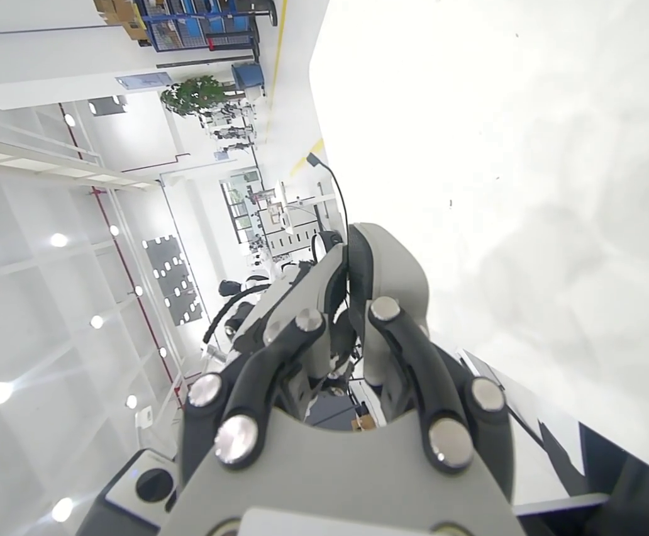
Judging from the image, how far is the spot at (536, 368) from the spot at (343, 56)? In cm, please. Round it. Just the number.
55
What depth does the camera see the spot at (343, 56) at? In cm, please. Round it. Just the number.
47
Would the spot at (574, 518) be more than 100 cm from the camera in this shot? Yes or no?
No
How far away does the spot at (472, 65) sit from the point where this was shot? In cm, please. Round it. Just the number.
23
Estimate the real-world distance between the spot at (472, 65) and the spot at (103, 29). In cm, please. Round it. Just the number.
556
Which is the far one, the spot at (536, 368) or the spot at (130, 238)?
spot at (130, 238)
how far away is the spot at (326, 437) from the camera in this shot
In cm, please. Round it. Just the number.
7
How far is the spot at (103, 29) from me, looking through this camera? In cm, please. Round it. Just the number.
372
